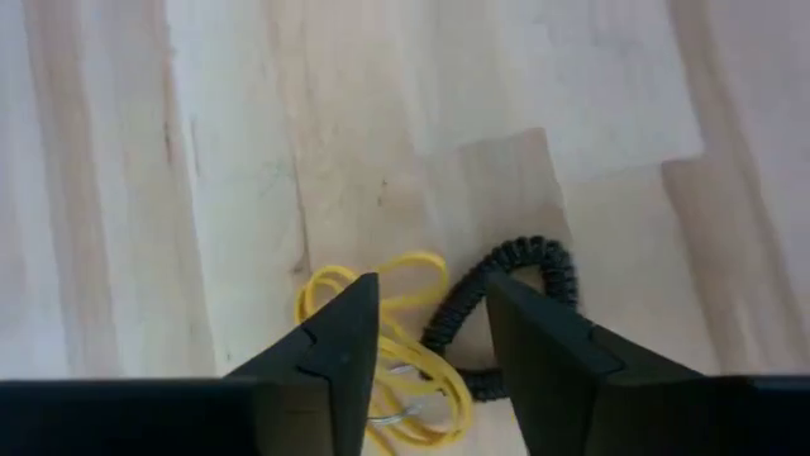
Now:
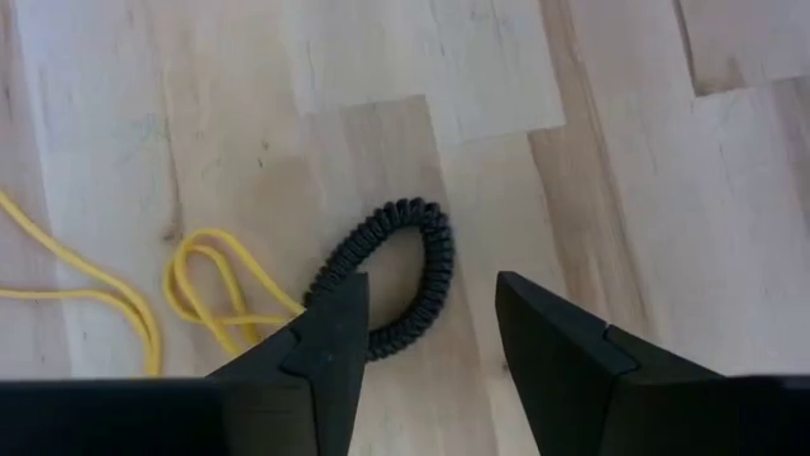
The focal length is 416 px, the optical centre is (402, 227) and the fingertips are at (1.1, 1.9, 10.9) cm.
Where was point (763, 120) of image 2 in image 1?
out of view
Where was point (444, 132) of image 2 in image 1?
[565, 166]
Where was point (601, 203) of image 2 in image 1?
[751, 237]
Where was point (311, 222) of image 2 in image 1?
[430, 259]
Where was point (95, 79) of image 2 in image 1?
[234, 125]
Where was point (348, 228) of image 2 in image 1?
[468, 266]
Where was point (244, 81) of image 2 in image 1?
[363, 123]
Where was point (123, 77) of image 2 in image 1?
[257, 123]
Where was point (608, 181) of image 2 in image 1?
[759, 215]
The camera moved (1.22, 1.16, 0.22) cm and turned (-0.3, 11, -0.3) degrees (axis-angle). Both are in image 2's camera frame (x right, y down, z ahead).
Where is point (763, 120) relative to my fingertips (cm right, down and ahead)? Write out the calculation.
Match in image 1: out of view, so can't triangulate
Estimated depth ≈ 13.5 cm
Right of the camera ≈ 11.9 cm
Down from the camera ≈ -3.5 cm
Offset = (right, down, depth) − fingertips = (11.9, -3.5, 13.5) − (1.1, 1.9, 10.9) = (10.8, -5.4, 2.6) cm
Between the fingers? no
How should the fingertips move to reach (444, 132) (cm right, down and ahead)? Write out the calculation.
Match in image 1: (565, 166)
Lens distortion: small
Corrected for the turn = (565, 166) rotated by (0.3, -11, 0.3) degrees = (479, 168)
Shift in y = 168 − 132 = 36 px
Pixels from centre = 168 − 227 = -59 px
Depth = (focal length × move down − pixels from centre × move ahead) / shift = (416 × 1.16 − (-59) × 0.22) / 36 = (482.56 − (-12.98)) / 36 = 495.54 / 36 = 13.8 cm
Right of the camera = (x − centre x) × depth / focal length = (444 − 402) × 13.8 / 416 = 1.4 cm
Down from the camera = (y − centre y) × depth / focal length = (132 − 227) × 13.8 / 416 = -3.2 cm
Offset = (right, down, depth) − fingertips = (1.4, -3.2, 13.8) − (1.1, 1.9, 10.9) = (0.3, -5.1, 2.9) cm
Between the fingers? no
